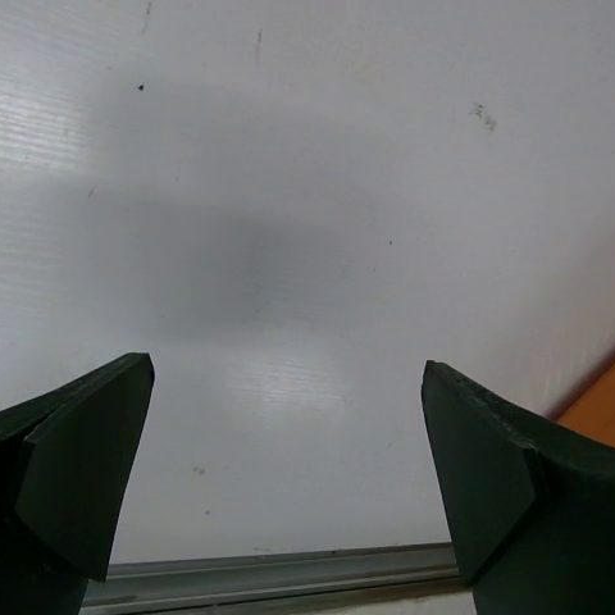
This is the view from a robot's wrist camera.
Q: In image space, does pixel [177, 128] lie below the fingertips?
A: No.
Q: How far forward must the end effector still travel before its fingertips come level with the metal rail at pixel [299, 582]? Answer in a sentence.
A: The approach depth from the fingertips to the metal rail at pixel [299, 582] is about 1.8 cm.
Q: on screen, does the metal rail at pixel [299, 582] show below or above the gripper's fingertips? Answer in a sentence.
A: In the photo, the metal rail at pixel [299, 582] is below the gripper's fingertips.
